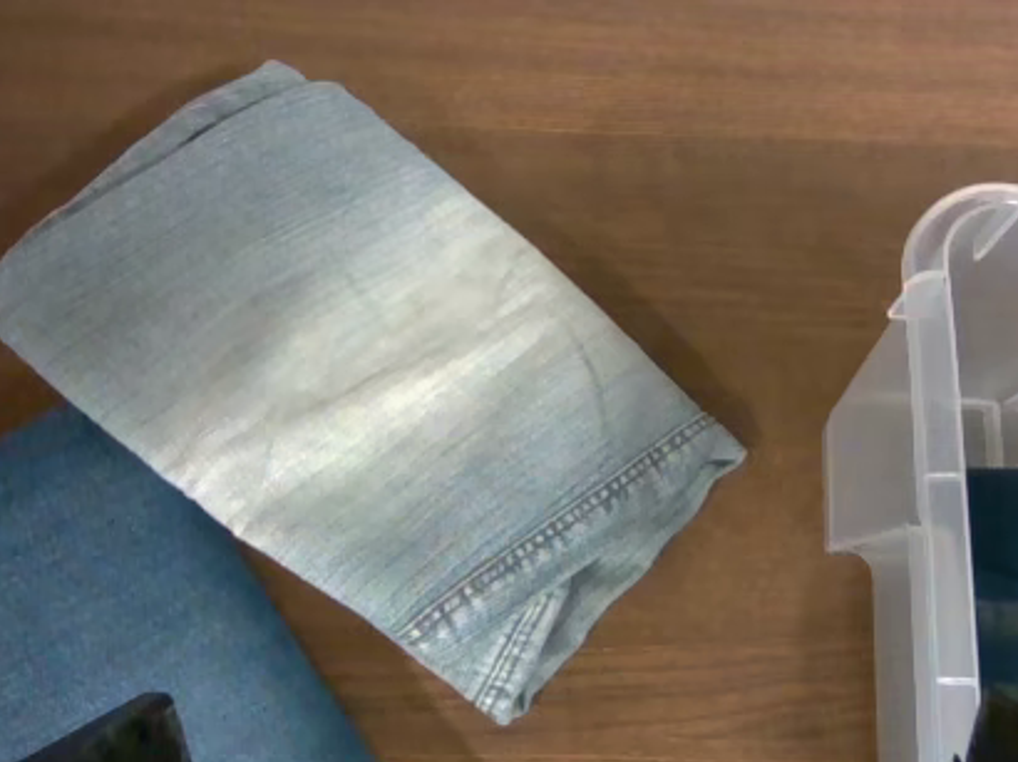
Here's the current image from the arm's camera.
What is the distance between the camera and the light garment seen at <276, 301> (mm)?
About 301mm.
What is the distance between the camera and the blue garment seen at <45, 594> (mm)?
About 269mm.
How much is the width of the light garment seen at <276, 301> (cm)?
I'd say 16.5cm.
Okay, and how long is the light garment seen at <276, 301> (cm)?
I'd say 25.1cm.
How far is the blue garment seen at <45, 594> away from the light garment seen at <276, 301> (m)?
approx 0.128m
